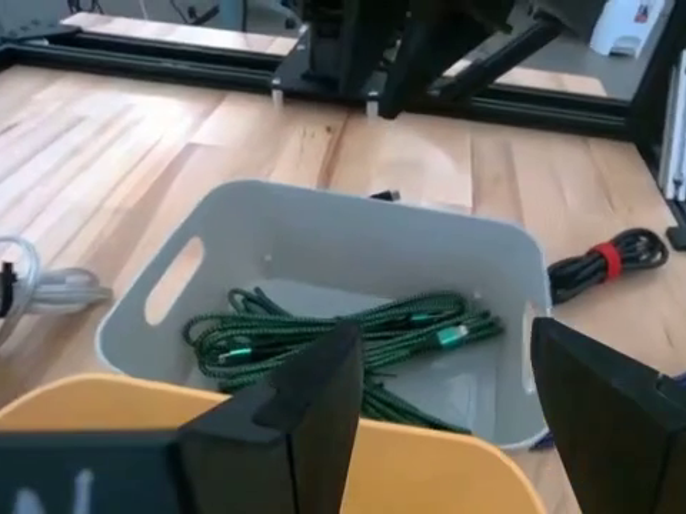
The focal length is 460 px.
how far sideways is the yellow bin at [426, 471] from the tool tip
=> Probably 0.4 centimetres left.
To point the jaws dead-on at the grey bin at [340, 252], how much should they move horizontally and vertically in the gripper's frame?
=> It's 5.6 centimetres left and 4.2 centimetres down in the gripper's frame.
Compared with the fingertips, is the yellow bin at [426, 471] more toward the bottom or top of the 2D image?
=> The yellow bin at [426, 471] is nearer the bottom of the 2D image than the fingertips.
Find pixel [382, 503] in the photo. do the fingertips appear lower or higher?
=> The fingertips are higher in the photo.
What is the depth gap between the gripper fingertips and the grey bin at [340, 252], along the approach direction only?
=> Estimated 18.8 centimetres.
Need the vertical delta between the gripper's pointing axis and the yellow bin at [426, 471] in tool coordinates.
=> Roughly 8.7 centimetres down.
